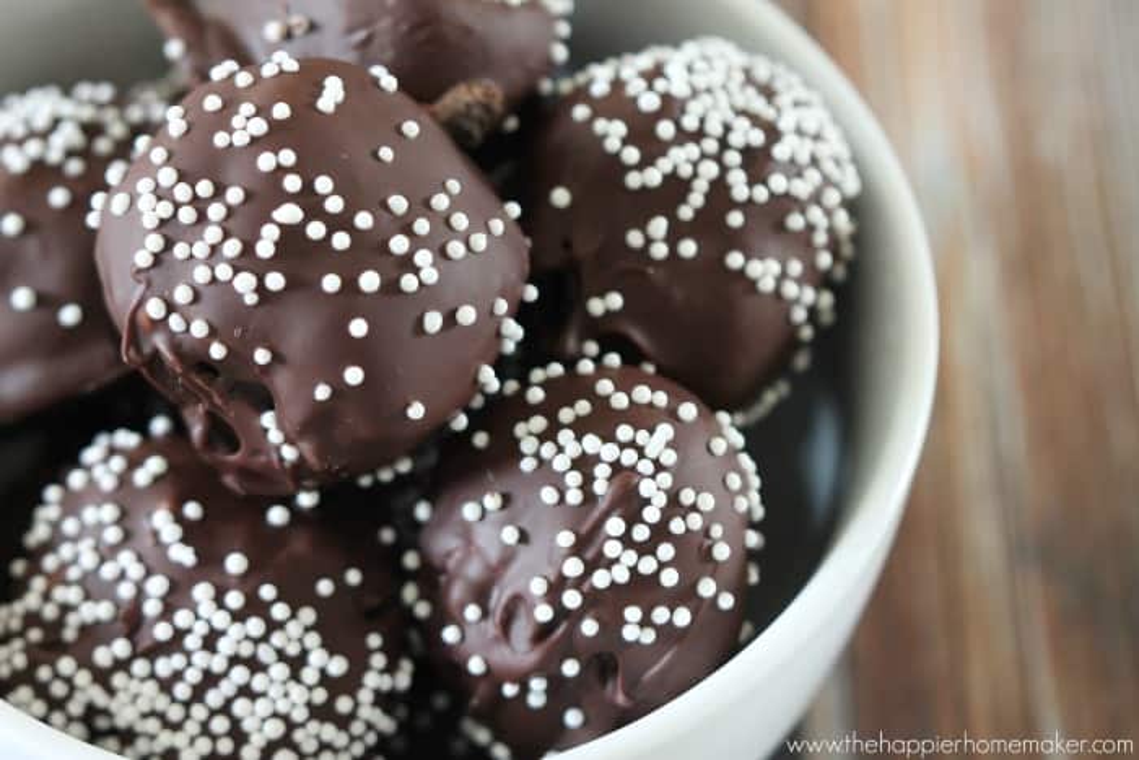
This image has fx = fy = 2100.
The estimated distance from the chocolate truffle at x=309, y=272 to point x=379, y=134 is 1.3 centimetres.
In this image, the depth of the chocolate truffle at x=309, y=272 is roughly 15.7 centimetres.
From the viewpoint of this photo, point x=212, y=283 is 15.7 centimetres away.
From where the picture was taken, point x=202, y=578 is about 16.7 centimetres away.
